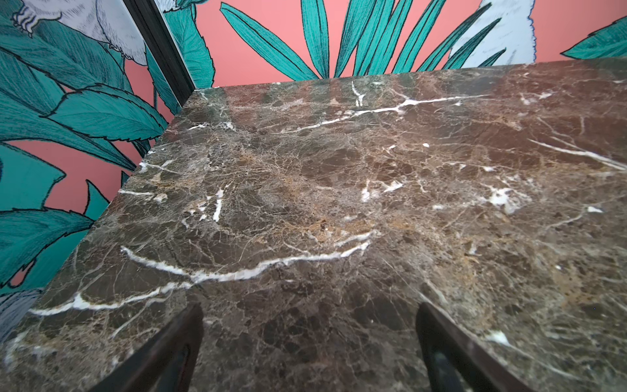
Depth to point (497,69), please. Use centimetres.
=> 33.2 centimetres.
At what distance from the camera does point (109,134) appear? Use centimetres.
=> 29.4 centimetres.
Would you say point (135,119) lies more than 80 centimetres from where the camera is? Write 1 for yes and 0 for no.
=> 0
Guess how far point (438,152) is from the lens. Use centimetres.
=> 24.1 centimetres.
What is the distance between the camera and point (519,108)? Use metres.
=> 0.269 metres.
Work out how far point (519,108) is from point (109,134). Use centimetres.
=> 52.8 centimetres.
